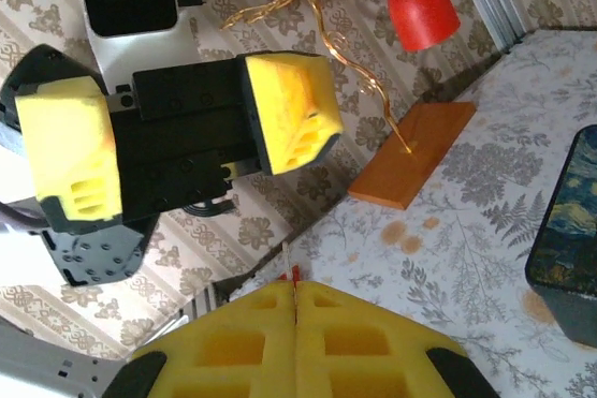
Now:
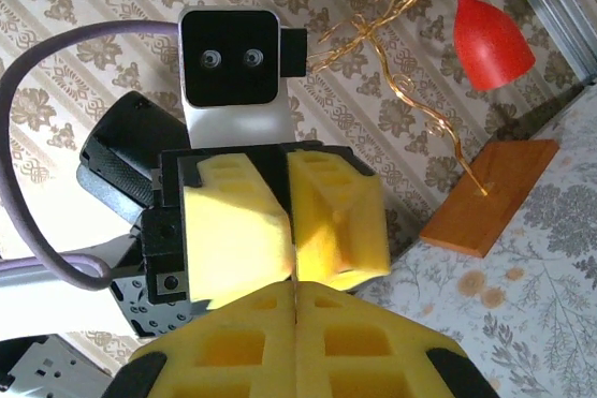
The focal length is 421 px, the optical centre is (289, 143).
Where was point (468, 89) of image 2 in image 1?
[399, 52]
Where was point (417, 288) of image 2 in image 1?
[343, 239]
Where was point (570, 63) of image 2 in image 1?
[491, 33]
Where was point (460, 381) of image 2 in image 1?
on the gripper
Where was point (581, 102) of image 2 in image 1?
[497, 69]
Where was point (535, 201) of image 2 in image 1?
[452, 158]
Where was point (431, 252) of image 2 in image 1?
[358, 206]
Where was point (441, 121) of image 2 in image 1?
[373, 81]
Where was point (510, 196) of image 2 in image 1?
[431, 154]
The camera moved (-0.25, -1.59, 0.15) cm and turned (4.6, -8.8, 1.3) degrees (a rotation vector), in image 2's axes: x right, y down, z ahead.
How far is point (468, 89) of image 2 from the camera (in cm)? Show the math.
Match in image 1: (399, 52)
Lens distortion: small
With the camera's turn undone = (399, 52) rotated by (-4.6, 8.8, -1.3) degrees = (468, 80)
Disparity in y = 80 - 89 = -9 px, too small to triangulate
Estimated depth ≈ 73.0 cm
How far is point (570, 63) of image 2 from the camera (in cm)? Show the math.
Match in image 1: (491, 33)
Lens distortion: small
With the camera's turn undone = (491, 33) rotated by (-4.6, 8.8, -1.3) degrees = (570, 55)
Disparity in y = 55 - 63 = -8 px, too small to triangulate
Estimated depth ≈ 74.1 cm
